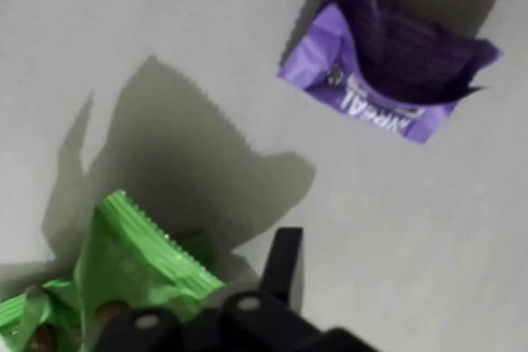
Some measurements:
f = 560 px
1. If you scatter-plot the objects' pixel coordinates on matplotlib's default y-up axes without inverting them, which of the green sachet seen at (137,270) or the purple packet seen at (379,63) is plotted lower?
the purple packet
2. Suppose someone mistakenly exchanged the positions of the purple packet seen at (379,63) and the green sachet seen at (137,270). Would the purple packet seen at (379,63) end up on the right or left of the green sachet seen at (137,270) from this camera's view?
left
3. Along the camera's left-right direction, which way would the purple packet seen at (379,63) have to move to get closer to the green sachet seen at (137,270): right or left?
left
